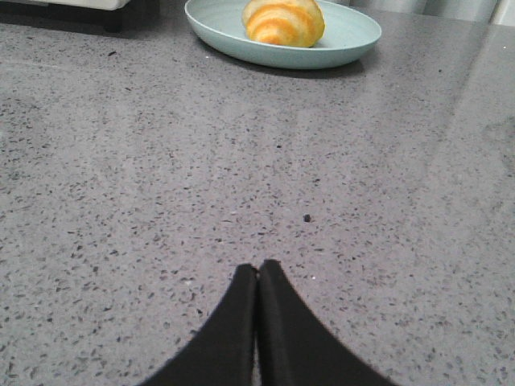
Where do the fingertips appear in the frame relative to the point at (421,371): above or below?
Above.

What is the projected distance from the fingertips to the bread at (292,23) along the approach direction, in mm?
298 millimetres.

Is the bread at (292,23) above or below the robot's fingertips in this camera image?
Above.

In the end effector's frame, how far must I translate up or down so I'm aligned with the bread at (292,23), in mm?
Up by 82 millimetres.

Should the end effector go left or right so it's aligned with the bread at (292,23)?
Right.

